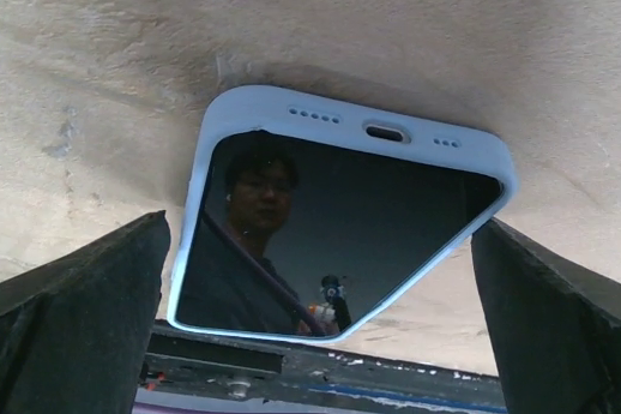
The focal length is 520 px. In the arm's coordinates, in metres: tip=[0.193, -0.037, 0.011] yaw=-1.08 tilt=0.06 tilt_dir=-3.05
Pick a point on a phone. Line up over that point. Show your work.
Phone: pixel (341, 189)
Going straight down, the gripper lands at: (319, 221)
Gap right in the image ≈ 0.006 m
Gap up in the image ≈ 0.028 m
Image right, in the arm's axes = (cos(yaw), sin(yaw)) = (cos(-1.08), sin(-1.08)) = (0.471, -0.882)
Image up, in the arm's axes = (-sin(yaw), cos(yaw)) = (0.882, 0.471)
Move = gap right × image right + gap up × image up = 0.006 × (0.471, -0.882) + 0.028 × (0.882, 0.471) = (0.028, 0.008) m
Target = tip + move = (0.193, -0.037) + (0.028, 0.008) = (0.221, -0.029) m
Length of the move = √(0.028² + 0.008²) = 0.029 m
Already lined up (within 0.02 m)? 0.029 ≥ 0.02, so no
